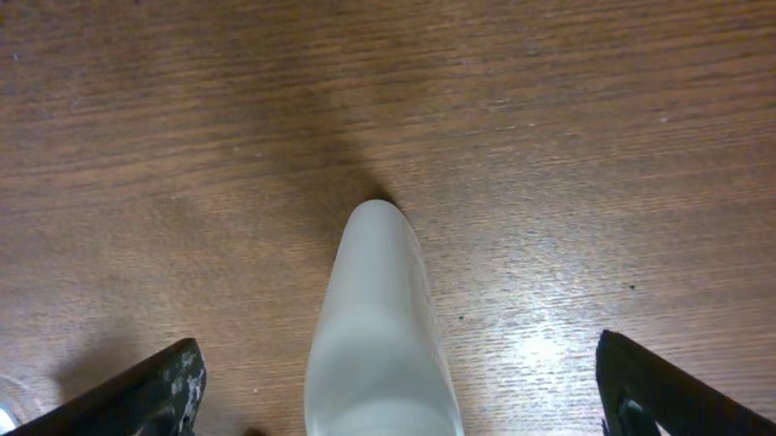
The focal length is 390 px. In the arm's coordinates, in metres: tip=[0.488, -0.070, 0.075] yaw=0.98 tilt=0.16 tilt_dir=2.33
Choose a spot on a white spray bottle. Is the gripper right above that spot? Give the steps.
White spray bottle: at (378, 385)
Where the gripper would land: (378, 249)
Gap right in the picture ≈ -0.001 m
Gap up in the picture ≈ 0.011 m, ignoring height (the point only appears below the landing spot because of the viewpoint)
Picture right, in the arm's axes = (cos(yaw), sin(yaw)) = (cos(0.98), sin(0.98)) = (0.557, 0.830)
Picture up, in the arm's axes = (-sin(yaw), cos(yaw)) = (-0.830, 0.557)
Move = gap right × picture right + gap up × picture up = -0.001 × (0.557, 0.830) + 0.011 × (-0.830, 0.557) = (-0.010, 0.005) m
New position = tip + move = (0.488, -0.070) + (-0.010, 0.005) = (0.478, -0.065) m
Distance to move = √((-0.010)² + 0.005²) = 0.011 m
Lined up (within 0.02 m)? 0.011 < 0.02, so yes
